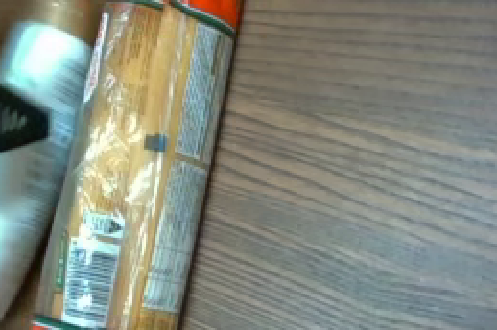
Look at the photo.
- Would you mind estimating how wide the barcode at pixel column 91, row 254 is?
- 0.024 m.
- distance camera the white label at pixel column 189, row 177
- 0.345 m.
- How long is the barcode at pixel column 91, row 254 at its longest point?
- 0.043 m.
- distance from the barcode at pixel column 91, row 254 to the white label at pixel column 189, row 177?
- 0.069 m.
